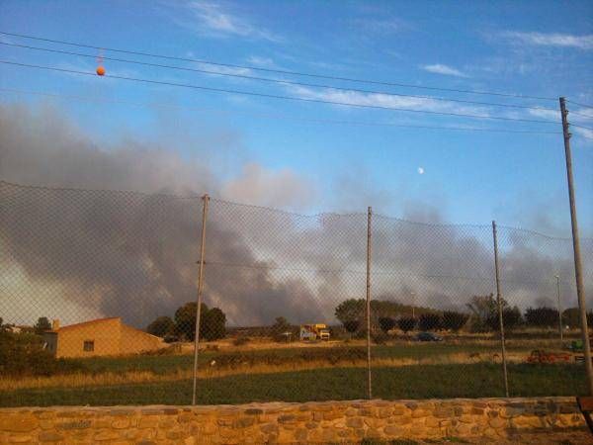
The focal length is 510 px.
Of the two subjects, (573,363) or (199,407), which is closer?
(199,407)

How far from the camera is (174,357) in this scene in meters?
13.4

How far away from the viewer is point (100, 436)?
5848 mm

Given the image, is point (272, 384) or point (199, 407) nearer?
point (199, 407)

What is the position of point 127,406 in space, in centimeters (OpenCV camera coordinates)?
(-210, 228, 626)

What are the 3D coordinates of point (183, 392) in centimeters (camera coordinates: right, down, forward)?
(-290, 434, 1298)

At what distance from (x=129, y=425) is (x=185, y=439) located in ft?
2.22

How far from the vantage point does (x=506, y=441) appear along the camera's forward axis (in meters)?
7.05

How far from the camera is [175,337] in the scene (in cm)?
750

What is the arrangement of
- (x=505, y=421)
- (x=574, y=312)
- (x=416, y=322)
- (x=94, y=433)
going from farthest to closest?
1. (x=574, y=312)
2. (x=416, y=322)
3. (x=505, y=421)
4. (x=94, y=433)

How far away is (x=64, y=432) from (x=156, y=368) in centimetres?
1009

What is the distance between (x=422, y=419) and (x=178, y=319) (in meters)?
3.64

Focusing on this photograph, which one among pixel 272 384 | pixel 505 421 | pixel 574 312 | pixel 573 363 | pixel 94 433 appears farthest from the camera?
pixel 573 363

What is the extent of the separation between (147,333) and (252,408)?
6.43ft

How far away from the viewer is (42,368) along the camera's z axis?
1397 centimetres

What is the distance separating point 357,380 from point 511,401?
8.27 m

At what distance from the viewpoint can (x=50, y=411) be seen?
229 inches

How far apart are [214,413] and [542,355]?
1466 centimetres

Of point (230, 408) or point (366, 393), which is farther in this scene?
point (366, 393)

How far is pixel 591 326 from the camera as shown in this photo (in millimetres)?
13391

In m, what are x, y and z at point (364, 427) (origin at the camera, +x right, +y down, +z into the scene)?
(0.90, 2.72, 6.71)

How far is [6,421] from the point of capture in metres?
5.70

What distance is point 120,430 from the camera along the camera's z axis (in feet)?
19.4
